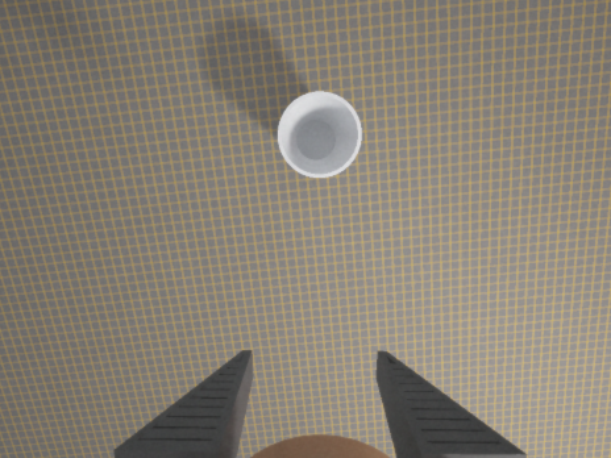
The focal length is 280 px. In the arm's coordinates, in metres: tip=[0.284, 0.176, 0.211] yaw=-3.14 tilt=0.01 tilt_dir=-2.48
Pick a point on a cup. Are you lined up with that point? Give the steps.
Cup: at (319, 134)
Going straight down, the gripper lands at: (309, 244)
Error right in the picture ~ 0.010 m
Error up in the picture ~ 0.129 m
Picture right, in the arm's axes = (cos(yaw), sin(yaw)) = (cos(-3.14), sin(-3.14)) = (-1.000, -0.002)
Picture up, in the arm's axes = (-sin(yaw), cos(yaw)) = (0.002, -1.000)
Move = error right * picture right + error up * picture up = 0.010 * (-1.000, -0.002) + 0.129 * (0.002, -1.000) = (-0.010, -0.129) m
Goal = tip + move = (0.284, 0.176) + (-0.010, -0.129) = (0.274, 0.047) m
Length of the move = sqrt((-0.010)**2 + (-0.129)**2) = 0.129 m
Lined up (within 0.02 m)? 0.129 >= 0.02, so no
